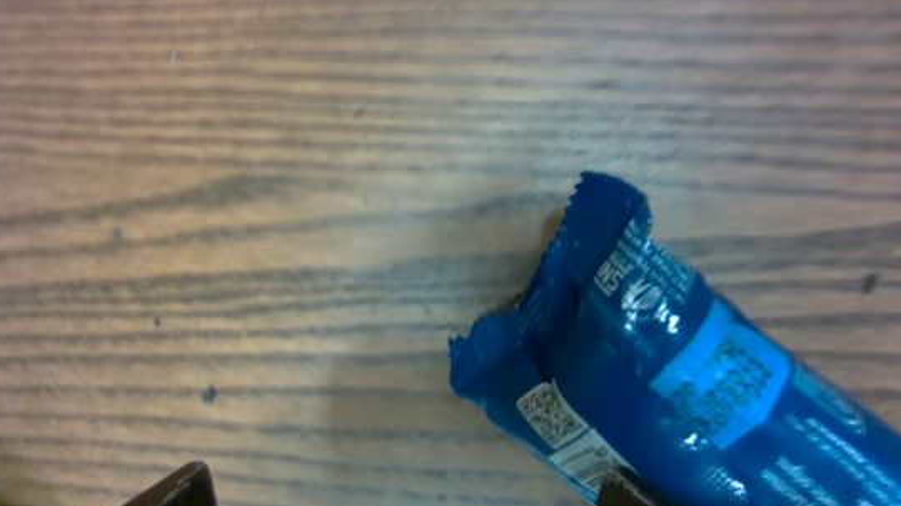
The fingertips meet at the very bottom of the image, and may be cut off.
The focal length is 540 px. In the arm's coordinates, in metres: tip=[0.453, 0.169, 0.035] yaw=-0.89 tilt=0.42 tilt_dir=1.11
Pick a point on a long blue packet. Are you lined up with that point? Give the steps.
Long blue packet: pixel (624, 371)
Spot straight below the gripper: (433, 422)
Error right in the picture ≈ 0.037 m
Error up in the picture ≈ 0.022 m
Picture right, in the arm's axes = (cos(yaw), sin(yaw)) = (cos(-0.89), sin(-0.89)) = (0.629, -0.777)
Picture up, in the arm's axes = (-sin(yaw), cos(yaw)) = (0.777, 0.629)
Move = error right · picture right + error up · picture up = 0.037 · (0.629, -0.777) + 0.022 · (0.777, 0.629) = (0.040, -0.015) m
New position = tip + move = (0.453, 0.169) + (0.040, -0.015) = (0.493, 0.154) m
Length of the move = √(0.040² + (-0.015)²) = 0.043 m
Lined up (within 0.02 m)? 0.043 ≥ 0.02, so no
